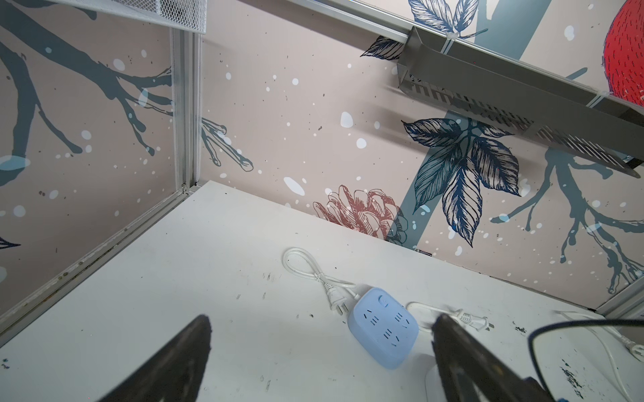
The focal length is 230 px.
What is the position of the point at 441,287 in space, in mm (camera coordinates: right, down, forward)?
(279, 196, 518)

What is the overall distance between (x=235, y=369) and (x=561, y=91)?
658 millimetres

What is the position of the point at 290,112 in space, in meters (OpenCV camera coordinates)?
(-0.069, -0.178, 0.515)

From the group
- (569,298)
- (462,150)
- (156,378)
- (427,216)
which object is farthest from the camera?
(569,298)

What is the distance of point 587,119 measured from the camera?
312 millimetres

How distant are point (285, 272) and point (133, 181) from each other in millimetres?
347

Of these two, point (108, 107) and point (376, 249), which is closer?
point (108, 107)

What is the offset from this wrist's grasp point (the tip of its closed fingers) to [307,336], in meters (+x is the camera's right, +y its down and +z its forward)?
(-0.020, 0.149, 0.248)

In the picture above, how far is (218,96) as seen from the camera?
514 mm

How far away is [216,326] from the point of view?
0.318 m

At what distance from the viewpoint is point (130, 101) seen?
390mm

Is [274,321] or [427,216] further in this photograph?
[427,216]

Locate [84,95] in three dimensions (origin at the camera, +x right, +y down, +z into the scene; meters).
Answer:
(-0.336, -0.133, 0.321)

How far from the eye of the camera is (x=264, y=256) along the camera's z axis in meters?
0.441

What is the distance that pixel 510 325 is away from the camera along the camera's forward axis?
485mm

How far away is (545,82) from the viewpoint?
1.287ft

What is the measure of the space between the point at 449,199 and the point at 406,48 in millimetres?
354

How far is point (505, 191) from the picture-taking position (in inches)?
21.39

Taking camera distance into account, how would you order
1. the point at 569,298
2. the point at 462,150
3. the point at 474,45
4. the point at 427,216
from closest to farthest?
the point at 474,45 < the point at 462,150 < the point at 427,216 < the point at 569,298

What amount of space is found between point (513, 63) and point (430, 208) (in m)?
0.316

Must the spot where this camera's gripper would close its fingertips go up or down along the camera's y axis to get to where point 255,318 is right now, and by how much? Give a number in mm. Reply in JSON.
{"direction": "down", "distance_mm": 122}

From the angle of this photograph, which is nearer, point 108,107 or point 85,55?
point 85,55

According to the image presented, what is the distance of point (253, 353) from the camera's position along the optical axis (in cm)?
30.4

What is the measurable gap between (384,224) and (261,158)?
1.196 feet

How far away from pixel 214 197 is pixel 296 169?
20.4 cm

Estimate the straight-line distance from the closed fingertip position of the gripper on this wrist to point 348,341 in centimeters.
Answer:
30.9

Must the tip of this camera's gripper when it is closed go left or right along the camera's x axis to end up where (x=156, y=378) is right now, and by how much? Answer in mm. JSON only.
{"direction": "left", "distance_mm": 46}
